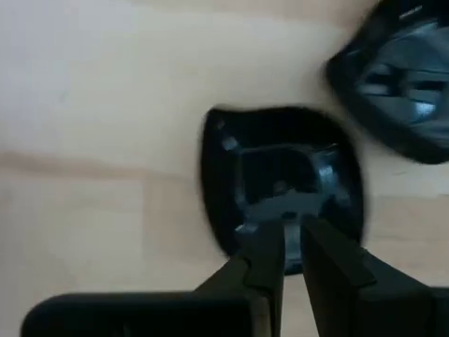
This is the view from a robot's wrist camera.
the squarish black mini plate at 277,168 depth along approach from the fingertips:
5 centimetres
